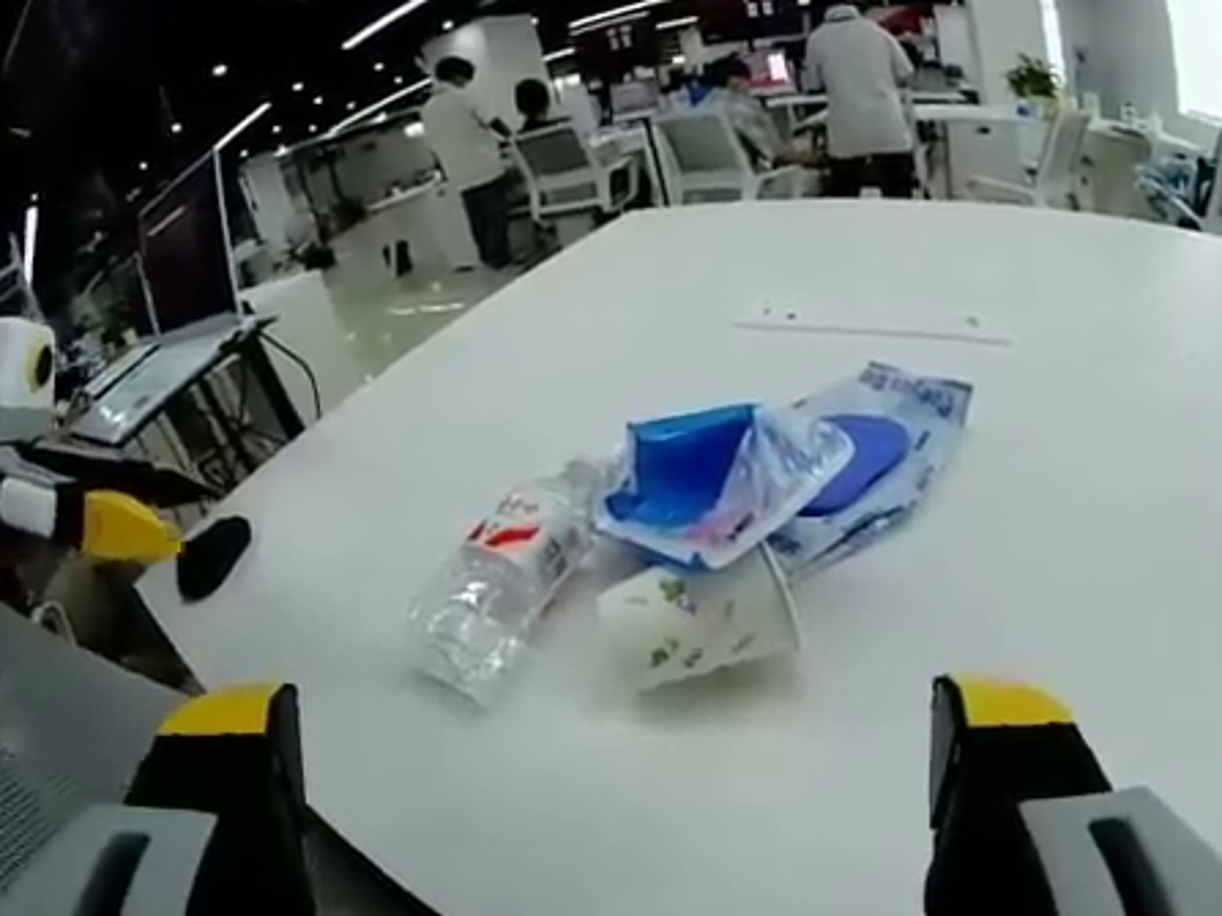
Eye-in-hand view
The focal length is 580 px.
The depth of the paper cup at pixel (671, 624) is 240mm.
